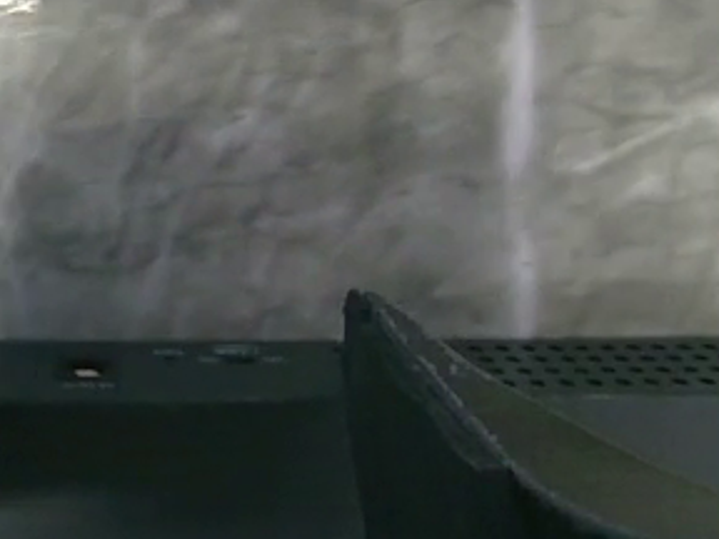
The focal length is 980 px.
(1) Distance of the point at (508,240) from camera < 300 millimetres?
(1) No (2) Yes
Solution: (2) Yes
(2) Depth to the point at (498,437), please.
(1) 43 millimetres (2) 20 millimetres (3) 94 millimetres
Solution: (3) 94 millimetres
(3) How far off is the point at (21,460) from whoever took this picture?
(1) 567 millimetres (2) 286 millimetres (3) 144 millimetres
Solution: (3) 144 millimetres
